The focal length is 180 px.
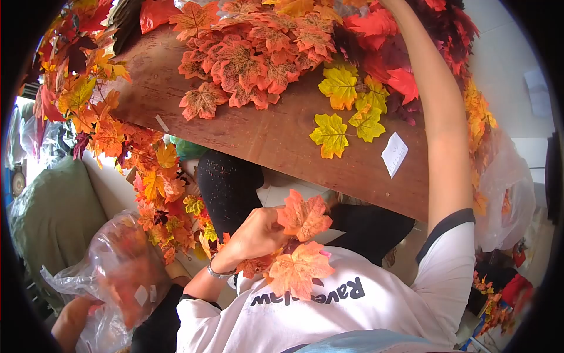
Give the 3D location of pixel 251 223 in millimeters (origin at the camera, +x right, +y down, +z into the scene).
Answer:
(-45, 65, 249)

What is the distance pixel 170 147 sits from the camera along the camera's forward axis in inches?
18.65

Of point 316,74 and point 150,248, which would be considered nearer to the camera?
point 316,74

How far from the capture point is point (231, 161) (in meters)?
0.350

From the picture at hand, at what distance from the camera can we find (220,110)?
1.102 feet

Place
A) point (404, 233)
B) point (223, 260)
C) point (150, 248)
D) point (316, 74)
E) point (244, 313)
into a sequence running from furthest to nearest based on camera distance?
point (150, 248)
point (404, 233)
point (316, 74)
point (223, 260)
point (244, 313)

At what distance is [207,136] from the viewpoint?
0.336m

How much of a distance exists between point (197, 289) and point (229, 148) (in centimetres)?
28.3

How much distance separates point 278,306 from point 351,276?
0.114 meters

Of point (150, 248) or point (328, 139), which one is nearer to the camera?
point (328, 139)

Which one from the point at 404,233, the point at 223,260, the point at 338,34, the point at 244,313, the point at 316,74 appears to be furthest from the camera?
the point at 404,233

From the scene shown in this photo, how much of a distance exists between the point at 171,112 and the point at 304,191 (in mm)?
649

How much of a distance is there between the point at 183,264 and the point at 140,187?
47.1 cm

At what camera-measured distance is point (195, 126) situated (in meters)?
0.334

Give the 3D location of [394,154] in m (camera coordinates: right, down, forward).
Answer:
(0.275, -0.057, 0.388)

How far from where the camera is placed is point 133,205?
0.739 metres

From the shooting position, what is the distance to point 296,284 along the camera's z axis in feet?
0.696

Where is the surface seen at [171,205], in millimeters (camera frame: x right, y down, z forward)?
(-551, 135, 759)

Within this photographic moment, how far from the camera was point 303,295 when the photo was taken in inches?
7.80

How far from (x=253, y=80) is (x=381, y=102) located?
0.294 m

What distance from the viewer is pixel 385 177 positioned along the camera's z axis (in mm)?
390

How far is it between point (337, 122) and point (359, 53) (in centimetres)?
21.3

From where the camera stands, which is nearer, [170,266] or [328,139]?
[328,139]
